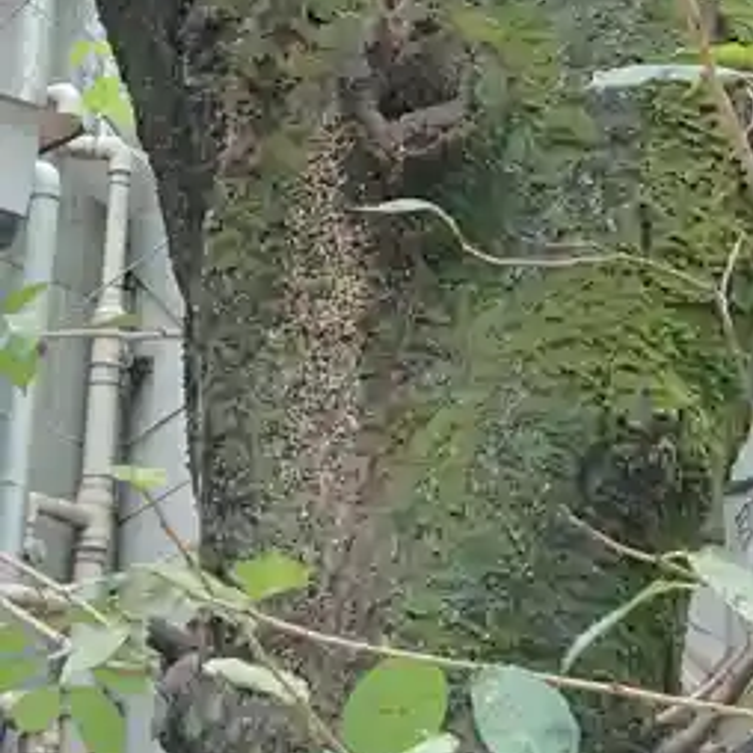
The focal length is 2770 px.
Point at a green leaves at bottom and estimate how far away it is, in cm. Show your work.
Position in the image: (395, 710)
Edges: (351, 748), (440, 668)
Size in pixels = √((440 − 351)² + (748 − 668)²) = 120 px
True size ≈ 6.0 cm
Distance = focal length × true size ÷ size in pixels = 2770 × 6.0 ÷ 120 = 138.5 cm
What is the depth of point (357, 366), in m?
2.032
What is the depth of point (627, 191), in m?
2.019
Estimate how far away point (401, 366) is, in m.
2.016
